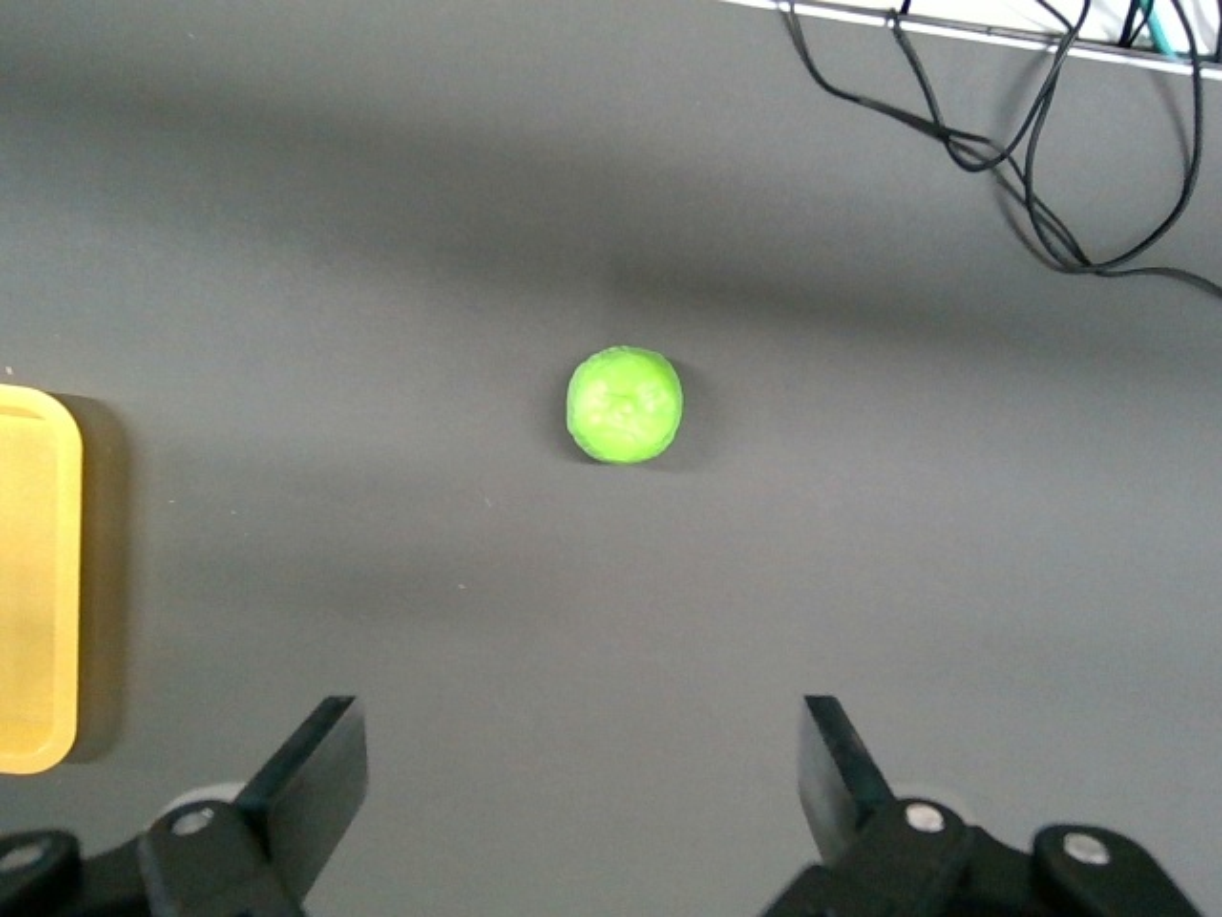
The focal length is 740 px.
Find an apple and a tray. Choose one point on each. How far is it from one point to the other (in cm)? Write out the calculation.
Apple: pixel (625, 405), depth ≈ 43.0 cm
Tray: pixel (33, 575), depth ≈ 50.8 cm
Offset across the image ≈ 42.5 cm
Depth offset = 50.8 − 43.0 = 7.8 cm
Distance = √(offset across the image² + depth offset²) = √(42.5² + 7.8²) = 43.2 cm
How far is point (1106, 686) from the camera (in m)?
0.541
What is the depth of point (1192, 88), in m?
0.481
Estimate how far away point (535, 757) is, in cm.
53.6
